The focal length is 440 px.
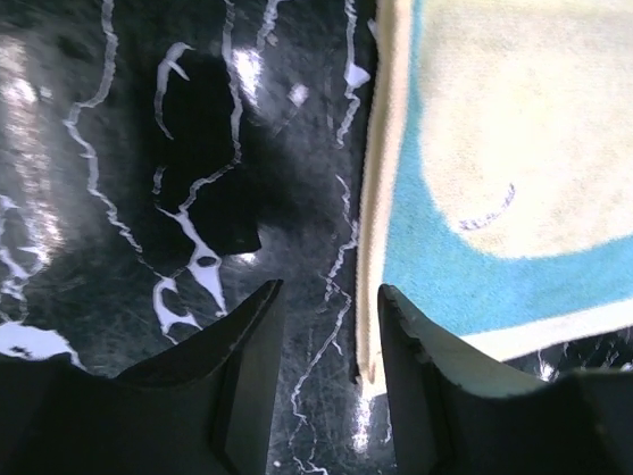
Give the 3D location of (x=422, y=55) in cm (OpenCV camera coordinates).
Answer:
(3.5, -6.0, 14.4)

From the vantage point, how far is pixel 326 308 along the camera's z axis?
0.187 metres

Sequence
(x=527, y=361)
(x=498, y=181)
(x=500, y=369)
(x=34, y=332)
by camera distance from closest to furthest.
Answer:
1. (x=500, y=369)
2. (x=34, y=332)
3. (x=498, y=181)
4. (x=527, y=361)

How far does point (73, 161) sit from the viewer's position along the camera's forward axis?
0.132 meters

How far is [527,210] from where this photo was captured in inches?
7.53

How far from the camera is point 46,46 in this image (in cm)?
11.8

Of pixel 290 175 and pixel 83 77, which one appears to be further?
pixel 290 175

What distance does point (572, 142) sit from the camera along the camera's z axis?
18.1 centimetres

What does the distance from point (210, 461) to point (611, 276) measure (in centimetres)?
24.5

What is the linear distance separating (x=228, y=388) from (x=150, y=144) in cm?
8.9

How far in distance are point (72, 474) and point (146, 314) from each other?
0.129 metres

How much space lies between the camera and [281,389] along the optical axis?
19.8 cm

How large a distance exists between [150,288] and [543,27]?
6.53 inches

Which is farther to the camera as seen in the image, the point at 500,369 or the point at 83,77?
the point at 83,77

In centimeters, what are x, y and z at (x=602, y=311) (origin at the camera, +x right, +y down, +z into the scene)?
(16.5, 4.3, 24.5)

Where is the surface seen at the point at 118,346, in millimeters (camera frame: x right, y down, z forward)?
(-71, 39, 163)

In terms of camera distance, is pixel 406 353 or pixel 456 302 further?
pixel 456 302

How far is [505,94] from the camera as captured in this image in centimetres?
16.1

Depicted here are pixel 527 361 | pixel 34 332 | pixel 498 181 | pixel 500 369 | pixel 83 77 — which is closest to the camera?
pixel 500 369

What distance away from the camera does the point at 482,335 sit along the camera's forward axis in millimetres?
218

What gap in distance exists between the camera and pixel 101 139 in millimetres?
132

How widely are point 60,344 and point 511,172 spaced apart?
182mm

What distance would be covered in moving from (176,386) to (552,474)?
45mm
